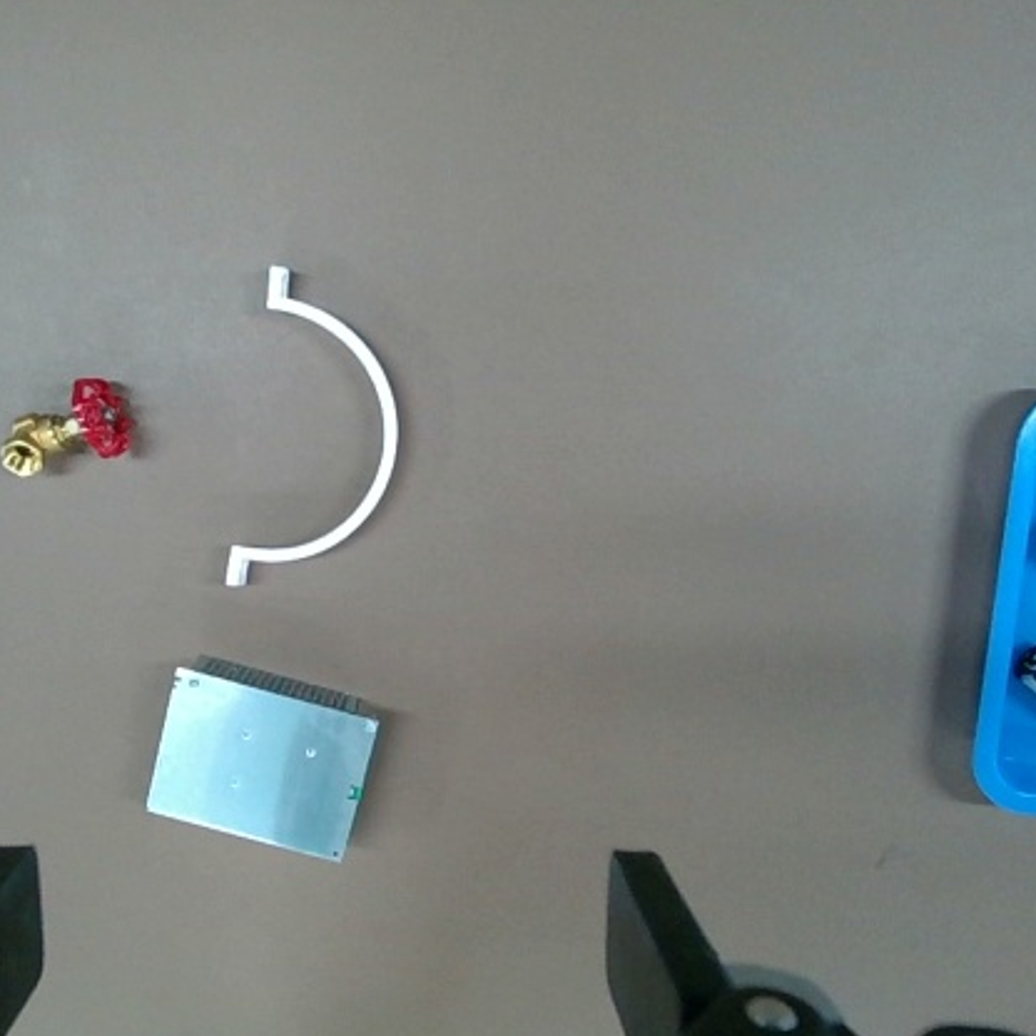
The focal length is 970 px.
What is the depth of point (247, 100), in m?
0.583
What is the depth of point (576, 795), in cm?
63.4
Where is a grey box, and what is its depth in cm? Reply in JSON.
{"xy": [262, 758], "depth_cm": 60.5}
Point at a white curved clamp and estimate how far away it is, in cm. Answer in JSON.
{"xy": [280, 277], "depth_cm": 58.0}
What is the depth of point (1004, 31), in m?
0.553
